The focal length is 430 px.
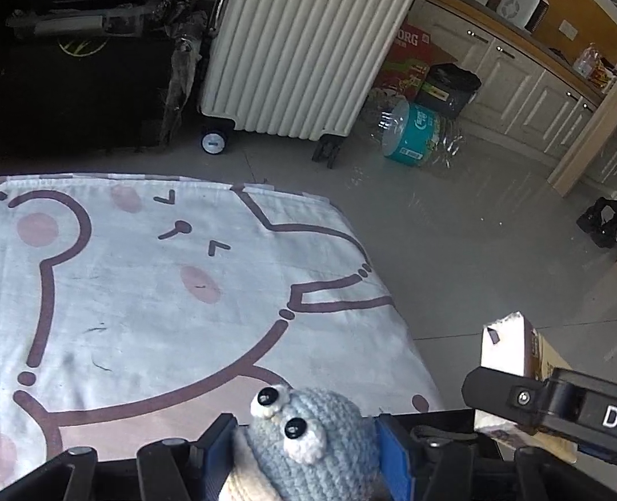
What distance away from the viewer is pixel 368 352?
0.384 metres

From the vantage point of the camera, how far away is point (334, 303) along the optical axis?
1.359 feet

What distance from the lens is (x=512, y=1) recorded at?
5.207 ft

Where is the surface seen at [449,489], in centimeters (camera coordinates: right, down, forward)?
(2.9, 4.6, 7.2)

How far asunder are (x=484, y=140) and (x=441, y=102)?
1.922 feet

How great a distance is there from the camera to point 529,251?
1.115m

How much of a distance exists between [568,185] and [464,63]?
2.482 feet

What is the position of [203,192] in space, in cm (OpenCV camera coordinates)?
(-11.7, -6.7, 46.5)

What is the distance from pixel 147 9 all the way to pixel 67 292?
1.998ft

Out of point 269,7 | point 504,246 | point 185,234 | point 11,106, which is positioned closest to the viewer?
point 185,234

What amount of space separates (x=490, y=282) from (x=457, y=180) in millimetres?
460

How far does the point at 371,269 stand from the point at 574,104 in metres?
1.927

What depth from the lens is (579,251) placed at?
1324mm

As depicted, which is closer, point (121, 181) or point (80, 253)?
point (80, 253)

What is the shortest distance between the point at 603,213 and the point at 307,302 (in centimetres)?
172.0

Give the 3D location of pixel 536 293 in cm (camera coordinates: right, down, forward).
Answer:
(57.3, 8.9, 96.0)

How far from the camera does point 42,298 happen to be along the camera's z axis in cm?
30.6

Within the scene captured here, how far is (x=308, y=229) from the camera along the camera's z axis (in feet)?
1.614

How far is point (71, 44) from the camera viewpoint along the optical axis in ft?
1.928

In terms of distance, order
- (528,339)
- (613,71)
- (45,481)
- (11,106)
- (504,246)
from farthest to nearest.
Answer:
(613,71) → (504,246) → (11,106) → (528,339) → (45,481)

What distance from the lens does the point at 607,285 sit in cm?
123.9

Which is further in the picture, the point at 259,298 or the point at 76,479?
the point at 259,298

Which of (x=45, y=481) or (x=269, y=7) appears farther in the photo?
(x=269, y=7)
